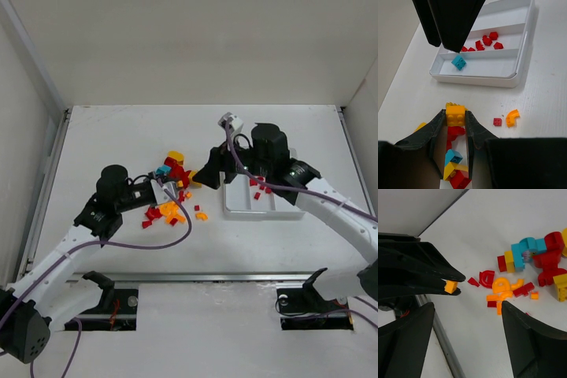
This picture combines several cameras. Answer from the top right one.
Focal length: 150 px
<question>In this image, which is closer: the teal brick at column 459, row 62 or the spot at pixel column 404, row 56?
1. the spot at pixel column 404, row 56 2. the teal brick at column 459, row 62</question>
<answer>2</answer>
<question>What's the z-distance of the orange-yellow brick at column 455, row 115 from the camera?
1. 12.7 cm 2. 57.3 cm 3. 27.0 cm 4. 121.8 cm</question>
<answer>1</answer>
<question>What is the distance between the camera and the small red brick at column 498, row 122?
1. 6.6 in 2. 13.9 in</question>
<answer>2</answer>
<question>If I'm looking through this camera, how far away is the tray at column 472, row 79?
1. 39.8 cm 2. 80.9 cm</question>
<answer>1</answer>
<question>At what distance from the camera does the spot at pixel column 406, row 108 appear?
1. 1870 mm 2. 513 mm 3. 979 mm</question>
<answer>2</answer>
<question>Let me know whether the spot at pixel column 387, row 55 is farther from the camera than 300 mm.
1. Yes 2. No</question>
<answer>1</answer>
